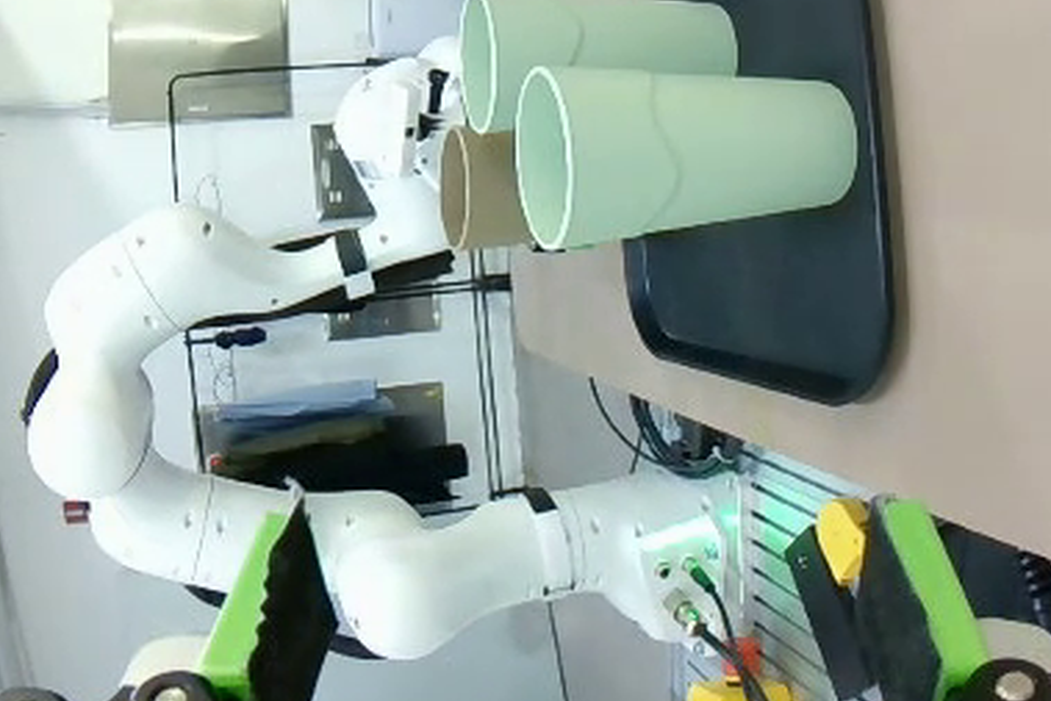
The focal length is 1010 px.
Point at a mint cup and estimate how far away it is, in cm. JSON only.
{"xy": [514, 29], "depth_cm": 54.8}
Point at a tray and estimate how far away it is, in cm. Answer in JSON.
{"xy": [772, 303], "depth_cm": 59.4}
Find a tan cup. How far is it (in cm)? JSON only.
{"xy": [483, 206], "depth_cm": 66.5}
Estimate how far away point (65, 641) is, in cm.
386.1
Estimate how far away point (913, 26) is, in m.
0.444
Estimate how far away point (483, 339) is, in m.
4.351
